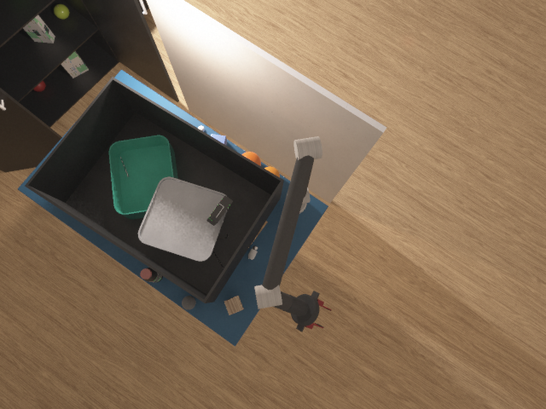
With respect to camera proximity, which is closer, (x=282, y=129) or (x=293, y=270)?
(x=282, y=129)

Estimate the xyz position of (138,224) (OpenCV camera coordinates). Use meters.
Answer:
(-0.441, 0.066, 1.313)

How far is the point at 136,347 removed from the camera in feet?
6.217

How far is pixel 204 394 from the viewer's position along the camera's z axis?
1.859m

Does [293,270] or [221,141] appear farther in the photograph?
[293,270]

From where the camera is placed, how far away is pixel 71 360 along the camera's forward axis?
6.145ft

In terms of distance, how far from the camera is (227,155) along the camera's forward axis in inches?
47.93

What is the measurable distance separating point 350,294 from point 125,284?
110.3cm

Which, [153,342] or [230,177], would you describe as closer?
[230,177]

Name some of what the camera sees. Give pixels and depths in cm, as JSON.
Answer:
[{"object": "box", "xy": [219, 210], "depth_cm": 115.5}, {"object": "bottle", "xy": [150, 275], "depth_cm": 116.0}, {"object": "tray", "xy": [182, 219], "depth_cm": 123.0}, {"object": "bin", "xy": [141, 171], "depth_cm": 135.0}]

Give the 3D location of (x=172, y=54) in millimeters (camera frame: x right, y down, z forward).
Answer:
(-407, -611, 1624)

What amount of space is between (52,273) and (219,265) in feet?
3.724

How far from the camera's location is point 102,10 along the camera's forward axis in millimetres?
1704

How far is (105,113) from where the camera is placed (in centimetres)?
124.9

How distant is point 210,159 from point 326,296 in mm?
980

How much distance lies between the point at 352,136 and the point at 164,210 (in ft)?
2.122

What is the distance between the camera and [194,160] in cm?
136.8

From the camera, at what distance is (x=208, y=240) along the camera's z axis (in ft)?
3.985
